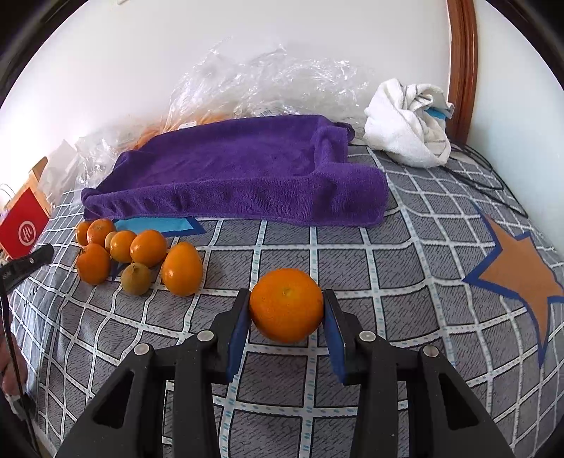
Distance of the folded purple towel at (247, 169) from the lens, in inches?

10.0in.

How far back from the lens is the spot at pixel (313, 187), in inches?

6.6in.

Depth of the brownish-green fruit at (136, 278) from the viewer, in inches?

5.4in.

